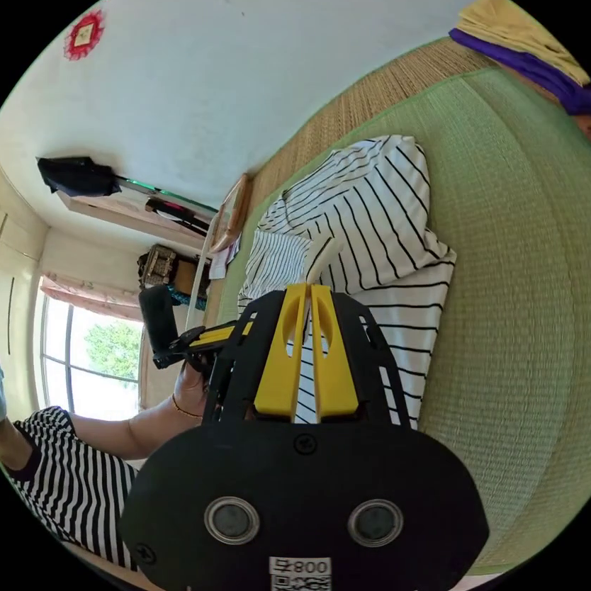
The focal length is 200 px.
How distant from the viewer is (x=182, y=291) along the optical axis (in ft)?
8.73

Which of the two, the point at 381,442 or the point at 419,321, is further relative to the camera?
the point at 419,321

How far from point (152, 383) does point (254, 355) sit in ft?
13.81

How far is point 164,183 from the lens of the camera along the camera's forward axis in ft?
3.65

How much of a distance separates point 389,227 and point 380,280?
82mm

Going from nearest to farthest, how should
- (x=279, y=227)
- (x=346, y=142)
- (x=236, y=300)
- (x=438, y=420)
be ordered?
1. (x=438, y=420)
2. (x=346, y=142)
3. (x=279, y=227)
4. (x=236, y=300)

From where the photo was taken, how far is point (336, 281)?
0.34 meters

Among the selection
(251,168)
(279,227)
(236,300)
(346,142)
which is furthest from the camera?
(251,168)

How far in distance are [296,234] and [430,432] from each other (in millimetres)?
481

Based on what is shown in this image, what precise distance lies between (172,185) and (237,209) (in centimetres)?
70.0

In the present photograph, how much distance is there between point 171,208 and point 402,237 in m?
1.64

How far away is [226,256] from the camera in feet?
3.38

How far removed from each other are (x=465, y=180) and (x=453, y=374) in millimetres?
249

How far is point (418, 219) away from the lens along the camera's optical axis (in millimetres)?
219

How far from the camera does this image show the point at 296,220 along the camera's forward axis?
1.688ft

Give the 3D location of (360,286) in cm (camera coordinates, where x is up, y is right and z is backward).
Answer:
(1.4, 10.1, -29.8)

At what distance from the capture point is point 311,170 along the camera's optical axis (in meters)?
0.51

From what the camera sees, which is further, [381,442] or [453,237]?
[453,237]

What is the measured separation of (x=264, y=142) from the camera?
77.2 cm

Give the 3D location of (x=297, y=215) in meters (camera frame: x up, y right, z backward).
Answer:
(0.217, 0.003, -0.515)

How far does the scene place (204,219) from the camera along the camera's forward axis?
1.44 meters

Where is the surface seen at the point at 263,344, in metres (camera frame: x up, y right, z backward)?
(-0.020, -0.013, -0.080)
